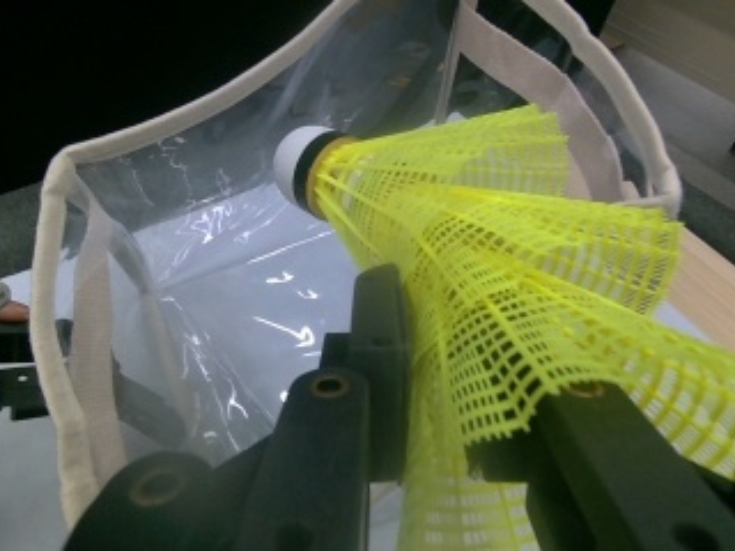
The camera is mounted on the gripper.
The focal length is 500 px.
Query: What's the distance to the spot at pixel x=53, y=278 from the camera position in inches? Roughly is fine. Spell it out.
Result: Seven inches.
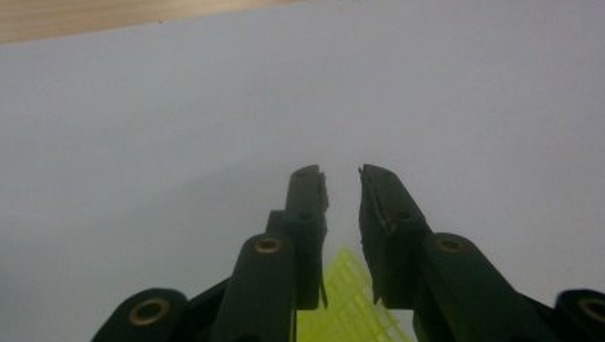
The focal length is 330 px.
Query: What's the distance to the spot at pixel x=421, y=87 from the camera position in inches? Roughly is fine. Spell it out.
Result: Nine inches.
